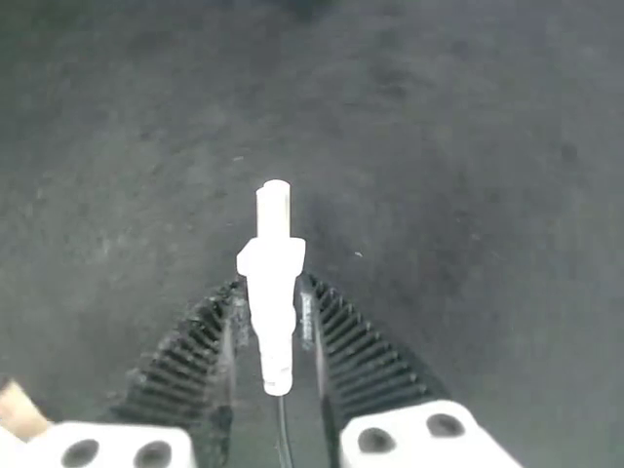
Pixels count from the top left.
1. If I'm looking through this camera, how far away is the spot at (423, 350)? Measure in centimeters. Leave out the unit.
18.6
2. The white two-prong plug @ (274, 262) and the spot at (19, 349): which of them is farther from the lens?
spot at (19, 349)
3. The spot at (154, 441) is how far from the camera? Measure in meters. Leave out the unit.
0.073
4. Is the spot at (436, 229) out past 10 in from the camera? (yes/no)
No
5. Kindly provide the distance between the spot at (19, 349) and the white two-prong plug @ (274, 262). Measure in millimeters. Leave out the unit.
104
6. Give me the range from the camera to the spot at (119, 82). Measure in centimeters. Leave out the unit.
13.0
